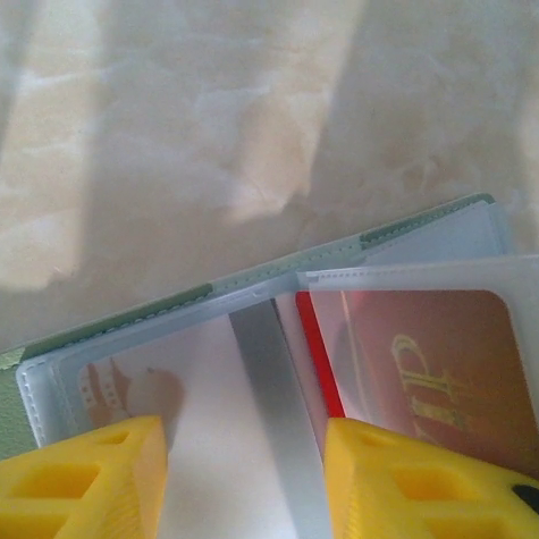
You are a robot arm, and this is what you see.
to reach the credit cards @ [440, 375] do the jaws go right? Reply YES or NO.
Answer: YES
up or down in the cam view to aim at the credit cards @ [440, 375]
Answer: up
